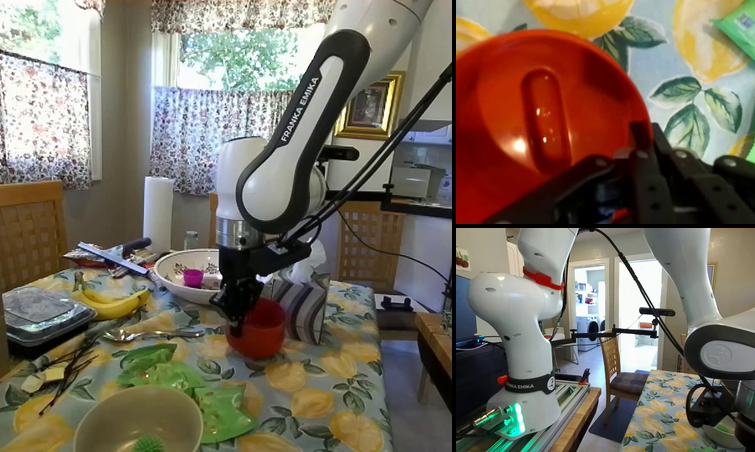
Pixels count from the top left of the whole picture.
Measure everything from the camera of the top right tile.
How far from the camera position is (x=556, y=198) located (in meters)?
0.10

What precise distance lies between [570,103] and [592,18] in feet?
0.21

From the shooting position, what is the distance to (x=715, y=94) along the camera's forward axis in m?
0.22

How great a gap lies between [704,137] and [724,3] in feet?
0.32

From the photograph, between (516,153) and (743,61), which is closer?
(516,153)

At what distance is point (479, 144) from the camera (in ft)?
0.57

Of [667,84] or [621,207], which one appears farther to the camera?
[667,84]

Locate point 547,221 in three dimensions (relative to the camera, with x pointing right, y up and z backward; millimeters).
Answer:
(-18, -33, -89)

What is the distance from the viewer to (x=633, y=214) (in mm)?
91

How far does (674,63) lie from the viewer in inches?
8.51

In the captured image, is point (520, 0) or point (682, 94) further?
point (682, 94)

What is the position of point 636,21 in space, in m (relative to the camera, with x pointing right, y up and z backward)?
(0.022, 0.063, -0.207)

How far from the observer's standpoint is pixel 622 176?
12.3 centimetres

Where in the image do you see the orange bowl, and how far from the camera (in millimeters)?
(507,120), 183 millimeters

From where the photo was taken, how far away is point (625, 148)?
0.14 meters

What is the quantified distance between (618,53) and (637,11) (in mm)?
32

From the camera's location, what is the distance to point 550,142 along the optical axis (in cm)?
19.2

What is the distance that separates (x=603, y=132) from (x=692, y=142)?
85 millimetres
